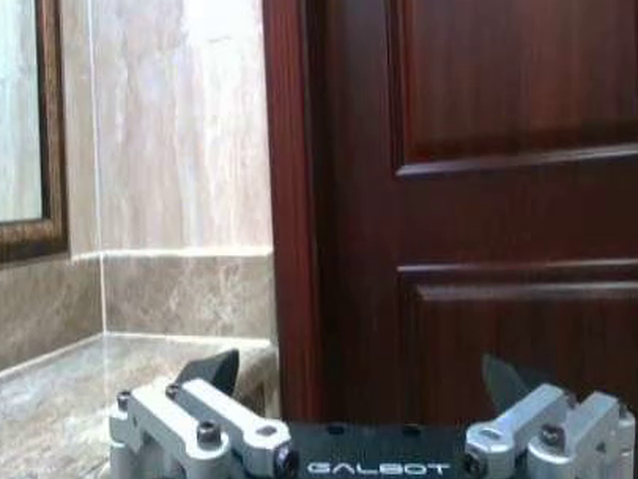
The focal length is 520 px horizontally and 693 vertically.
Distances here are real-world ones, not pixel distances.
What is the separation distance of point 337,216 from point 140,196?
1.343 ft

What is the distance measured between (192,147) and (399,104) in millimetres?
420

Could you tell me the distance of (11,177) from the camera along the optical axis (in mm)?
1090

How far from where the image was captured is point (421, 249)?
3.129ft

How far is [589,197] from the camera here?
2.781 feet

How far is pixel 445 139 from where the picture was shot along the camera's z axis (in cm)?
92.6

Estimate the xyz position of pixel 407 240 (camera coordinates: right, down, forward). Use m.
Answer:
(0.167, -0.002, 0.962)

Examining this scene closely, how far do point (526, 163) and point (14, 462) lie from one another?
0.799 metres

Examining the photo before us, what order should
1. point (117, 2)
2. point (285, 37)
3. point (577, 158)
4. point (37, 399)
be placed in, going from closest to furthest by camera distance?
point (37, 399), point (577, 158), point (285, 37), point (117, 2)

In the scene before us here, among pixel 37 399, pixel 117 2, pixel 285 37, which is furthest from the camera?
pixel 117 2

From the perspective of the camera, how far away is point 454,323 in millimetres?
943

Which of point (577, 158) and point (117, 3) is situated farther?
point (117, 3)

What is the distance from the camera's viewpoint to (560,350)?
0.889 m

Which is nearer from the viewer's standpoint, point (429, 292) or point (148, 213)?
point (429, 292)

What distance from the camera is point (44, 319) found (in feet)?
2.882

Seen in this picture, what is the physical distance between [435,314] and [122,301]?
617 mm

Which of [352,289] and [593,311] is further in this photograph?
[352,289]

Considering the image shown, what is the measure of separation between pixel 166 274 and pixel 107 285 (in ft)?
0.376

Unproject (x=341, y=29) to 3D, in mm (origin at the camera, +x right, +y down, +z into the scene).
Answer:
(44, -307, 974)

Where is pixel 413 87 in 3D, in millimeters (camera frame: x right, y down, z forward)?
(177, -214, 940)

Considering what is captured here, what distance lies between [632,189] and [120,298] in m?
0.952

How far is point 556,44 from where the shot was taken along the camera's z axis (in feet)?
2.785

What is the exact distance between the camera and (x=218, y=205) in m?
1.034
